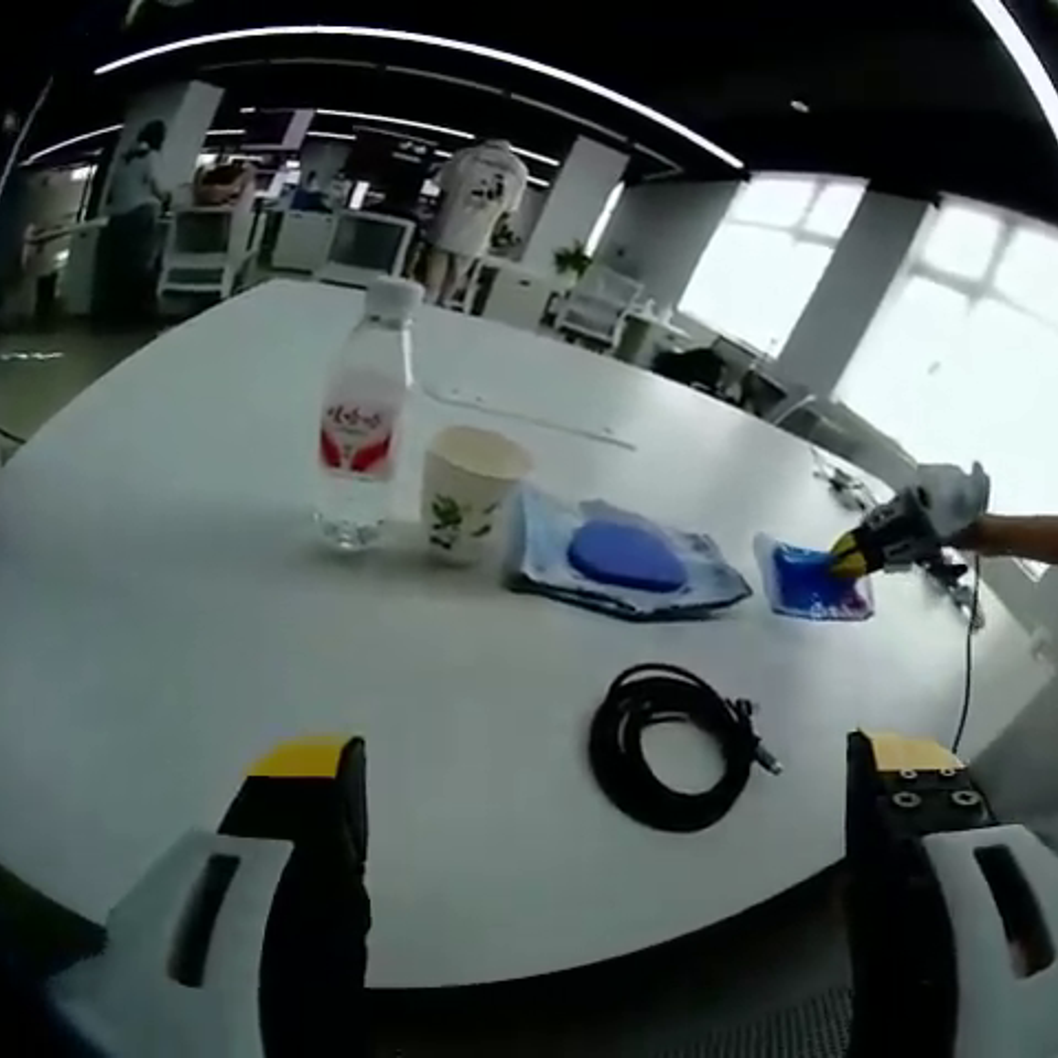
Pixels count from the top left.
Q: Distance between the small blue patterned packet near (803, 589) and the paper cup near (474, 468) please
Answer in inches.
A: My estimate is 13 in.
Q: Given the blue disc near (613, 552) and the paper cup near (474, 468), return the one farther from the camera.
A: Looks like the blue disc.
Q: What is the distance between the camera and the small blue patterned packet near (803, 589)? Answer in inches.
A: About 17 in.
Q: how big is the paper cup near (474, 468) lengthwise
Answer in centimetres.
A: Roughly 9 cm at its longest.
